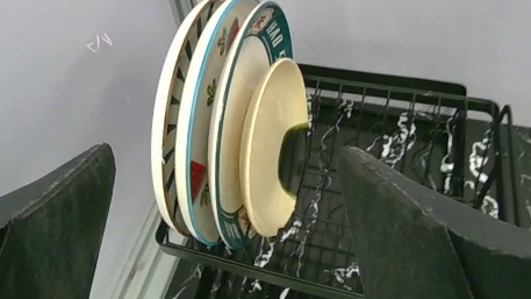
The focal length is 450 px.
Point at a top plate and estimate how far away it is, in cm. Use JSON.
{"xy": [183, 44], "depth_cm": 30.0}
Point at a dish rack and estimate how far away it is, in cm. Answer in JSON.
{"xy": [446, 137], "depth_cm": 68.6}
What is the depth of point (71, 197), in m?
0.11
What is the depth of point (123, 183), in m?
0.60
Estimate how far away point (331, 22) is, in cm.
64.2
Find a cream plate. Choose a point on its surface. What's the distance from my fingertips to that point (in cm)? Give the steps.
Where the fingertips would meet: pixel (229, 159), depth ≈ 14.9 cm
Cream plate: pixel (263, 41), depth ≈ 39.6 cm
Forward = object depth − fingertip depth = 39.6 − 14.9 = 24.7 cm
Right of the fingertips ≈ 2.6 cm
Down from the fingertips ≈ -7.1 cm
Total distance = √(forward² + right² + down²) = √(24.7² + 2.6² + (-7.1)²) = 25.8 cm
